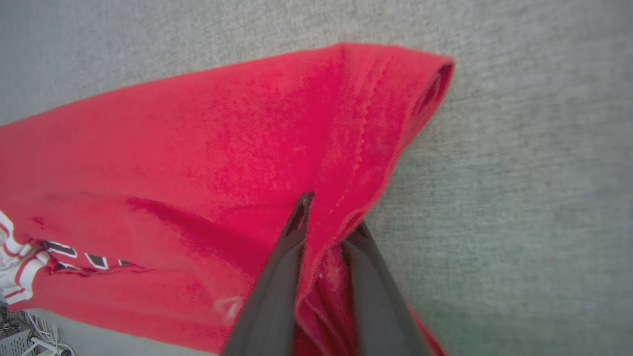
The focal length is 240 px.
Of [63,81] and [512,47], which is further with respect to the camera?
[63,81]

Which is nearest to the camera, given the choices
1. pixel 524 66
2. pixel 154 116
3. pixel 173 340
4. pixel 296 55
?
pixel 524 66

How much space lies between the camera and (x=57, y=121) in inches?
5.85

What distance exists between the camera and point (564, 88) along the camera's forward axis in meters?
0.066

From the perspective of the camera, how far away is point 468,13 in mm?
72

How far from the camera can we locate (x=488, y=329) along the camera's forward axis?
8.5cm

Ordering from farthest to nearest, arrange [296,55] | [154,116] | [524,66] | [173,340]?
[173,340] > [154,116] > [296,55] > [524,66]

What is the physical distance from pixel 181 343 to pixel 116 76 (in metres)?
0.161

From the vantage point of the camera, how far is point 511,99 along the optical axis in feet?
0.234

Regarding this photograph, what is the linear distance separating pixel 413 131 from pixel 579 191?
0.168 feet

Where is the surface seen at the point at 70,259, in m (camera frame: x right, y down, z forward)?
(-0.184, 0.062, 0.173)

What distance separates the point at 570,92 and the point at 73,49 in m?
0.256

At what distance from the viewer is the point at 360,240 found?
76 mm

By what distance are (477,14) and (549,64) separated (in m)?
0.025

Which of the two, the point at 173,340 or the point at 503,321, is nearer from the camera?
the point at 503,321

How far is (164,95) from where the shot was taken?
0.114 m

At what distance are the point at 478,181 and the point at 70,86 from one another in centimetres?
24.0

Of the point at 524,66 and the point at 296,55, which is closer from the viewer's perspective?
the point at 524,66

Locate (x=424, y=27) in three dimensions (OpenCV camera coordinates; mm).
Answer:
(35, -49, 77)

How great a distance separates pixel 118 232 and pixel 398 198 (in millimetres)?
156

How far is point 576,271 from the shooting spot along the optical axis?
71mm

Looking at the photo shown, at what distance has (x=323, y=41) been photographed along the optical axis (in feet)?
0.294

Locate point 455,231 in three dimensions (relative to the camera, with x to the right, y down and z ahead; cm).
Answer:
(4.8, 1.9, 8.3)
